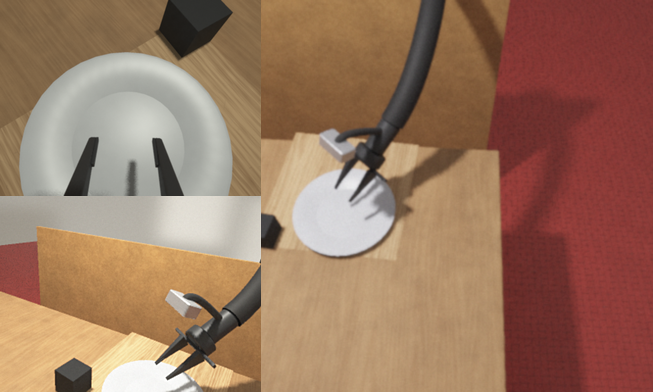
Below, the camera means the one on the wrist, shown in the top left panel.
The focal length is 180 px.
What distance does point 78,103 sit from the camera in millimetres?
202

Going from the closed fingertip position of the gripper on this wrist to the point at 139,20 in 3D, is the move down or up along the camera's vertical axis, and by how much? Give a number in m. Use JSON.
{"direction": "up", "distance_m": 0.138}

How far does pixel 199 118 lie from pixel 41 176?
172 millimetres

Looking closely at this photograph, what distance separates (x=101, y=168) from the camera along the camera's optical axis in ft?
0.610

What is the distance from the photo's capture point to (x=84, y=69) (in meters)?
0.208

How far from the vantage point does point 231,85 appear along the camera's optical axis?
23.1 cm

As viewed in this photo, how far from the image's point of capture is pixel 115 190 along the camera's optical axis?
0.180 m

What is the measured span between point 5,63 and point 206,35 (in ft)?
0.803

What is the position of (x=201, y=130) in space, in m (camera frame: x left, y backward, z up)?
(-0.078, -0.199, -0.036)

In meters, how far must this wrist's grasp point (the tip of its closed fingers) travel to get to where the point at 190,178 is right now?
0.102

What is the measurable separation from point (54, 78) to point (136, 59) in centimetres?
10.1

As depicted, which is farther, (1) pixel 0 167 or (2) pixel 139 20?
(2) pixel 139 20

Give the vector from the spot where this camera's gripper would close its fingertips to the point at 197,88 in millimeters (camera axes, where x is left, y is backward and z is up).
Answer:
(-81, -83, 39)

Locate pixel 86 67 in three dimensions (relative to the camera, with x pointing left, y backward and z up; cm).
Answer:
(5.0, -20.9, 3.5)

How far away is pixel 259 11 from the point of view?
27.6 cm

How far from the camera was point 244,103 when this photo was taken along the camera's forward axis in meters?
0.225

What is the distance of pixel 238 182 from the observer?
7.66 inches

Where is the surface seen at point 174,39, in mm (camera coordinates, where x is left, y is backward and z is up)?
(-56, -232, 75)

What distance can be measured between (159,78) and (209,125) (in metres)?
0.076

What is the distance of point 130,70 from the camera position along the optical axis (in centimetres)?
21.5

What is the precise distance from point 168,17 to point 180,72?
0.069 m

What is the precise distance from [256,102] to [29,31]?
304 mm

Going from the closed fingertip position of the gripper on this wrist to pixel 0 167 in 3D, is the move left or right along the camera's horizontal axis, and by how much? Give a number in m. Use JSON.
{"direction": "left", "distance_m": 0.129}

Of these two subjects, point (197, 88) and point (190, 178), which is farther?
point (197, 88)
